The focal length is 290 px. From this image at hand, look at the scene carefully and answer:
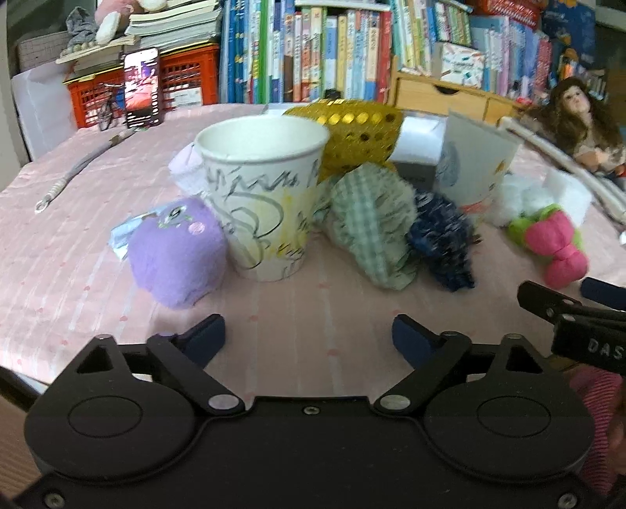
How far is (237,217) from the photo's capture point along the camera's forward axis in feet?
0.49

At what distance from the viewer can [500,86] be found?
1.758 ft

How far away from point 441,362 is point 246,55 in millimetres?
611

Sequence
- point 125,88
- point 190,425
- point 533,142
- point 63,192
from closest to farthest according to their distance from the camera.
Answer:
point 190,425 < point 63,192 < point 125,88 < point 533,142

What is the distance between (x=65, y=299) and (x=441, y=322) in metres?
0.26

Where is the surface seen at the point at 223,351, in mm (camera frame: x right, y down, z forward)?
(-47, 57, 146)

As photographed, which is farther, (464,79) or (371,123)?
(464,79)

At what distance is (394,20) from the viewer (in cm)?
48.1

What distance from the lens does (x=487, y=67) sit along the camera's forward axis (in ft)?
1.67

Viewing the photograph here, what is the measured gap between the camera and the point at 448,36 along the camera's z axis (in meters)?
0.51

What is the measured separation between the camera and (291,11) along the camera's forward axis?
45.3cm

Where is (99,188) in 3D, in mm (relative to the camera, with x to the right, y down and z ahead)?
(-253, -70, 278)

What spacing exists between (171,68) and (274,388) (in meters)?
0.61

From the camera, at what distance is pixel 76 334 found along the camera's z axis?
0.453 ft

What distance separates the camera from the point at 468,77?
52.6cm

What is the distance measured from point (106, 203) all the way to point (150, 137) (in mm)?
207

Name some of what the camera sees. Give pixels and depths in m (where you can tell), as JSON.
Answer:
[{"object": "scribbled paper cup", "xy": [266, 204], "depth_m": 0.144}, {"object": "dark blue scrunchie", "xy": [442, 239], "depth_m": 0.171}, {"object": "pink-covered table", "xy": [59, 274]}, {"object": "purple plush", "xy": [176, 255], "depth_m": 0.152}, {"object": "green checked scrunchie", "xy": [372, 227], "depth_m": 0.162}]

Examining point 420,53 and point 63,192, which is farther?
point 420,53
